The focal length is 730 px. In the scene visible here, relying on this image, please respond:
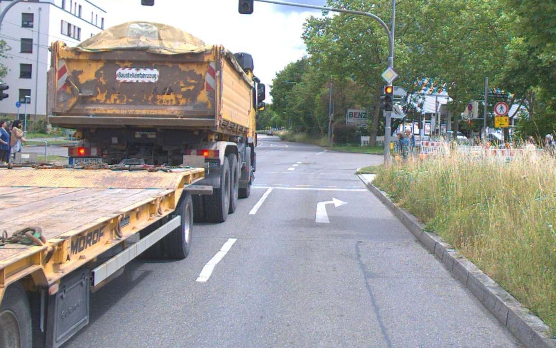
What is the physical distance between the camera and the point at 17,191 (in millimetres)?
6999

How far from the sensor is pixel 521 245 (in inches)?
286

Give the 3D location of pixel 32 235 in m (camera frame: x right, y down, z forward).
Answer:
(-1.28, 0.30, 3.95)

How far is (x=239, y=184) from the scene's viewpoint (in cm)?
1427

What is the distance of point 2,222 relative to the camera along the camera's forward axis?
4698 millimetres

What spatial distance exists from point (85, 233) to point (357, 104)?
2575 inches

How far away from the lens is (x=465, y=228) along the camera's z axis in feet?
30.0

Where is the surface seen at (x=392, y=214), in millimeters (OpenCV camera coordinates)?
(2243, 755, 14211)

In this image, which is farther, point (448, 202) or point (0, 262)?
point (448, 202)

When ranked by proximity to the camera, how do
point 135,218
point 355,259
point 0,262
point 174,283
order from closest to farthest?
point 0,262 → point 135,218 → point 174,283 → point 355,259

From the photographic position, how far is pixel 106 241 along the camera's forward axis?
202 inches

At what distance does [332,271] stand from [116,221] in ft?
11.4

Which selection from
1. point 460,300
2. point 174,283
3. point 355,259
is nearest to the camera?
point 460,300

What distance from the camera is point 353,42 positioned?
65.1 meters

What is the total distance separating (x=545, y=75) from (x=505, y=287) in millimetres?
26503

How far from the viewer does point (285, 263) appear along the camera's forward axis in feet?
29.0

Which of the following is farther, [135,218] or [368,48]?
[368,48]

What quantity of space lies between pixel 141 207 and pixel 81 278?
1.37 metres

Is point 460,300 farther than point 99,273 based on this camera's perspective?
Yes

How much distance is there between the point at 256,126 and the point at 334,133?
53.4 m

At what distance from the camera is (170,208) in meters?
7.32

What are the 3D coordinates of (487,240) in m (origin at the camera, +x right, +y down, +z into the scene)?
(2.37, 0.73, 8.14)

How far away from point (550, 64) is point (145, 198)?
83.8 feet
